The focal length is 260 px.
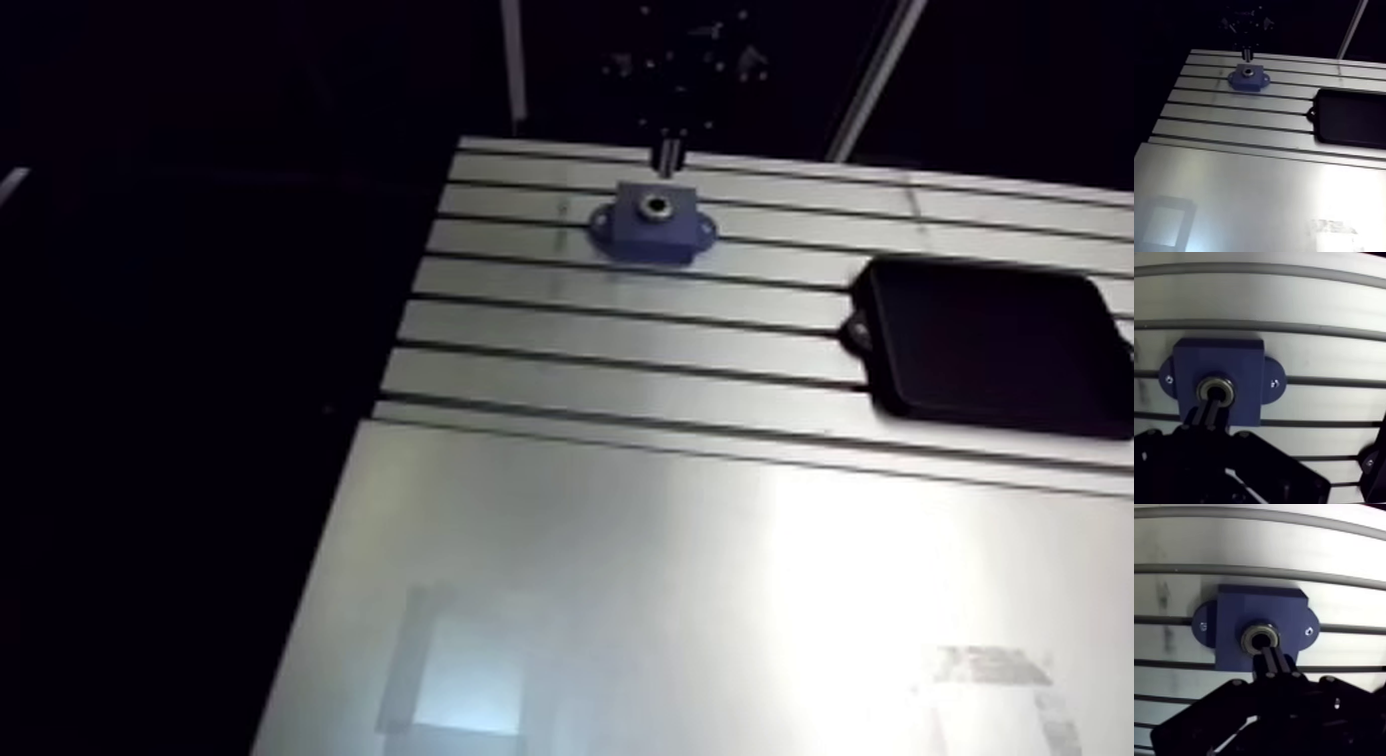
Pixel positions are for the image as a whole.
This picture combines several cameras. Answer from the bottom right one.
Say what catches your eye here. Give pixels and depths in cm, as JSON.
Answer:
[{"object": "metal bearing", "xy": [1250, 640], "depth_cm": 21.2}, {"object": "blue housing", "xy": [1234, 611], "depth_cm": 20.7}]

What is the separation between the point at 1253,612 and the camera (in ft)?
0.688

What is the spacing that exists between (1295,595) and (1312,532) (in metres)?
0.058

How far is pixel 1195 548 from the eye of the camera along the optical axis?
0.667ft

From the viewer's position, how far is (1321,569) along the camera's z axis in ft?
0.735

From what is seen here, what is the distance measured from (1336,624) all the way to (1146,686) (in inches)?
8.38

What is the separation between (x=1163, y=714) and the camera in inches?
11.08

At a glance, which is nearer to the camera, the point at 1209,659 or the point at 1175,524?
the point at 1175,524

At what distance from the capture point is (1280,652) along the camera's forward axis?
16.9 cm

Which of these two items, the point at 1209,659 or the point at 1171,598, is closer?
the point at 1171,598

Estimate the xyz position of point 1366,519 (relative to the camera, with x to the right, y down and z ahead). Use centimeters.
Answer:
(10.1, -10.1, 20.7)

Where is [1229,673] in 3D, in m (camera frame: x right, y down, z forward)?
(-0.031, 0.045, 0.264)

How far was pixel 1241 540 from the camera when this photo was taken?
0.675 feet

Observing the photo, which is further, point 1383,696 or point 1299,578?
point 1383,696

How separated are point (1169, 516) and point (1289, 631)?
142 millimetres

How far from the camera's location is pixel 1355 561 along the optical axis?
22.4cm

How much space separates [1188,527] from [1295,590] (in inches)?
4.18

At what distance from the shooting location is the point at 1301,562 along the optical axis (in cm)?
22.0
